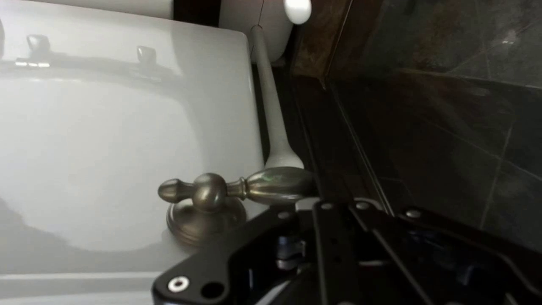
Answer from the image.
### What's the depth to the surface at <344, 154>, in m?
Estimated at 0.508 m.

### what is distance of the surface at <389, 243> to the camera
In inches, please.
Its depth is about 3.8 in.

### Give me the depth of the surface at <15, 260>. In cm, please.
About 14.5 cm from the camera.

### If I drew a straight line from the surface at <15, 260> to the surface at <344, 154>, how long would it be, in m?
Around 0.436 m, point to point.

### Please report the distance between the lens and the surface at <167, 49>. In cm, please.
The surface at <167, 49> sits about 31.9 cm away.

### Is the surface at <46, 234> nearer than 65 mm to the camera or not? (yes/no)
No

